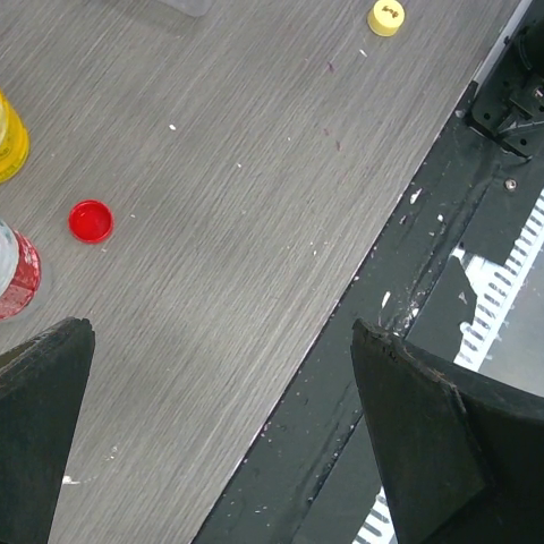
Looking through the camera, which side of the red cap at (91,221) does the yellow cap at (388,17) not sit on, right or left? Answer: left
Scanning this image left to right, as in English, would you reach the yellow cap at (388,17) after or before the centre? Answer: after
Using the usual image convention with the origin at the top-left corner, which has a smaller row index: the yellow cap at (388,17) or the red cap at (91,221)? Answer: the yellow cap
